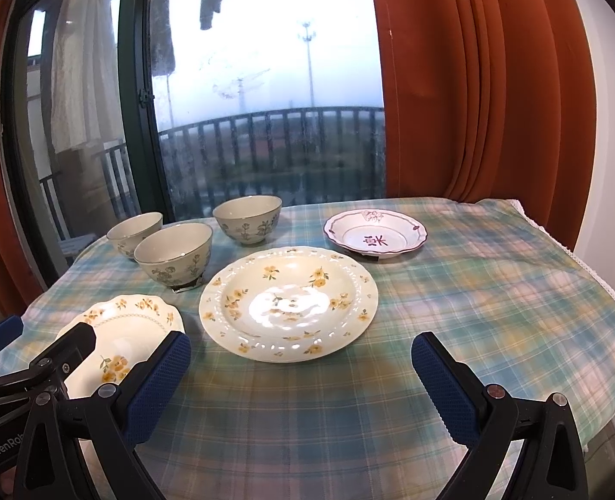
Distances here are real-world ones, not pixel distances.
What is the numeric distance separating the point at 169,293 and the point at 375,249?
0.332 meters

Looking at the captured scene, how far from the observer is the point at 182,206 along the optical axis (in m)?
0.800

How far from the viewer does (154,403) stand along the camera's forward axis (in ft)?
0.219

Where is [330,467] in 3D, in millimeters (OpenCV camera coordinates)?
(19, 165, 152)

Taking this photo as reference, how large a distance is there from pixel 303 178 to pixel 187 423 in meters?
0.704

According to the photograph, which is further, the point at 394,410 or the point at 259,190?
the point at 259,190

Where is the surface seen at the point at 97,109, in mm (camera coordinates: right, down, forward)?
(-781, -540, 657)

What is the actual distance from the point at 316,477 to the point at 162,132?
0.878 metres

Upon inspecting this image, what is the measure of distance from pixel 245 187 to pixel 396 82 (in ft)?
1.707

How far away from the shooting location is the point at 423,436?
0.163 m

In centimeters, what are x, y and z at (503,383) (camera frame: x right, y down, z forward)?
(19.9, 13.2, 18.8)

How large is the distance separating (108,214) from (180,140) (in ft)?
2.039

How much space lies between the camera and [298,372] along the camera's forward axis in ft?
0.776

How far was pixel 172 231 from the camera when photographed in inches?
15.61

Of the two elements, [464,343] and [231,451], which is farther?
[464,343]

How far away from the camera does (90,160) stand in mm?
791

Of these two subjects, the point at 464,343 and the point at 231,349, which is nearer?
the point at 231,349

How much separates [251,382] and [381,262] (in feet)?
0.872

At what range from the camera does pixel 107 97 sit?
2.085 feet

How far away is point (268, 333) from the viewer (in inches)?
10.80

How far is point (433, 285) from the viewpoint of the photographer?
0.340 metres

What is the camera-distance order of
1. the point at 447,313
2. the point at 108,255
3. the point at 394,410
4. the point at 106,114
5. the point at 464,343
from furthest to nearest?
the point at 106,114
the point at 108,255
the point at 447,313
the point at 464,343
the point at 394,410

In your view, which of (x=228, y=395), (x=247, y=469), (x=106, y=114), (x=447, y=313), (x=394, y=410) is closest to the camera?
(x=247, y=469)
